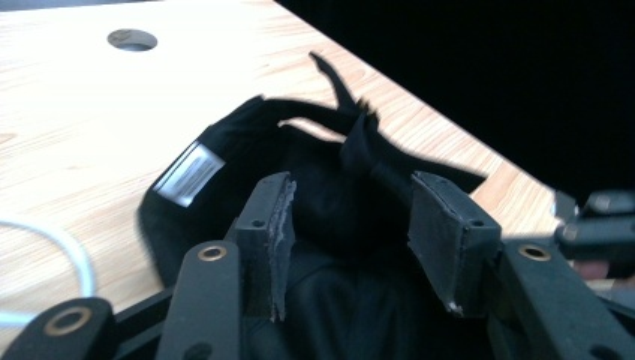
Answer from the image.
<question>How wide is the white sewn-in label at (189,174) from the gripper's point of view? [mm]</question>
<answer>18 millimetres</answer>
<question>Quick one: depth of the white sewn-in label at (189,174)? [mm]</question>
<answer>170 millimetres</answer>
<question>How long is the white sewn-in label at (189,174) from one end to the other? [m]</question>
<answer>0.032 metres</answer>
